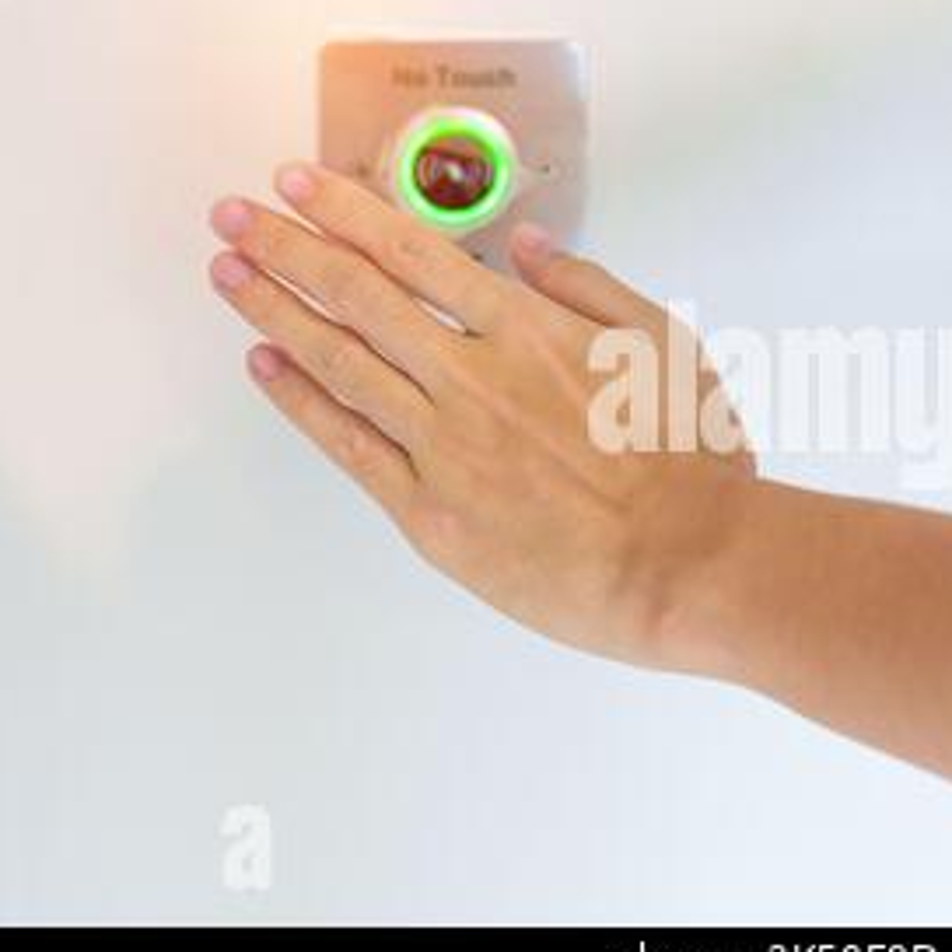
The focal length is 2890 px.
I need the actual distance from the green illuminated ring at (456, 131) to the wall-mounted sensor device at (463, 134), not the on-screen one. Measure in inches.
0.1 inches
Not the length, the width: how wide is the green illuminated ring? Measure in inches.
1.5 inches
